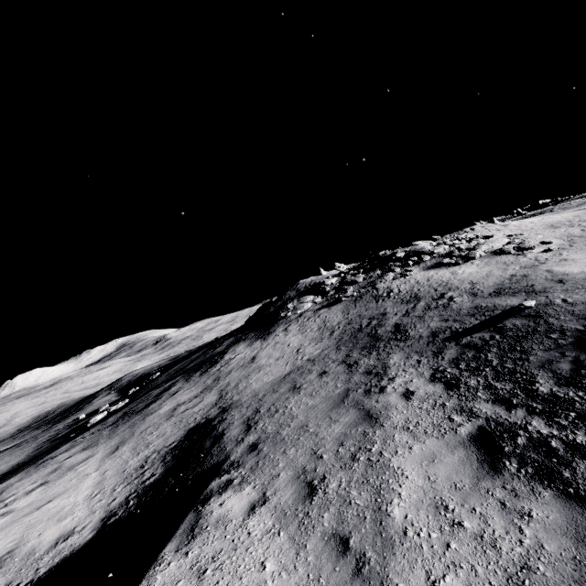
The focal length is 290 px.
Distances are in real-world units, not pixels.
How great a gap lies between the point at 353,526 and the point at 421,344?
7.11m

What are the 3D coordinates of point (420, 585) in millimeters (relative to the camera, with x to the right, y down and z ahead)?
(1361, 3116, 3121)

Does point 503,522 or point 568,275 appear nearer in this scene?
point 503,522

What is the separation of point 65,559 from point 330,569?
6965 millimetres

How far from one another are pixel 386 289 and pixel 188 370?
45.7 feet

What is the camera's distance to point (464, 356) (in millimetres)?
8281

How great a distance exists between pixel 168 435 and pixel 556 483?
10.9 metres

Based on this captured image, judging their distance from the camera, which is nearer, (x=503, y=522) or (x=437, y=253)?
(x=503, y=522)

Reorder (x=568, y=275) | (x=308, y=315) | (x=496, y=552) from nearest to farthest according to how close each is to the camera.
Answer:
(x=496, y=552) < (x=568, y=275) < (x=308, y=315)

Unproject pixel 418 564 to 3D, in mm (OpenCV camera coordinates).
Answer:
(1431, 3086, 3330)

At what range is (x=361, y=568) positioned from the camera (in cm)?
353

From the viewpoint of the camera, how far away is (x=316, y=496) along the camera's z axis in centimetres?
500

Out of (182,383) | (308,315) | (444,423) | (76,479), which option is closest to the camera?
(444,423)

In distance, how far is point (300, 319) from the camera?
20.0 metres

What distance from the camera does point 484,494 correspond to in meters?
3.94

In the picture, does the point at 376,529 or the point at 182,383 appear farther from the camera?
the point at 182,383

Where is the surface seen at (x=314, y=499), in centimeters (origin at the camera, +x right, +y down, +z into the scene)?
(36, 349, 495)

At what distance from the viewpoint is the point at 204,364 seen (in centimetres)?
1862

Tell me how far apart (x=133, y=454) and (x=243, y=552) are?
306 inches

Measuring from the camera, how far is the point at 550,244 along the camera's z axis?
17016 mm

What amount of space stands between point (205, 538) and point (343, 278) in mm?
21929

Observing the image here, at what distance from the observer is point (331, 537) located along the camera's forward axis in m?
4.09

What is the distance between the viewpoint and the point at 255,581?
12.3 feet
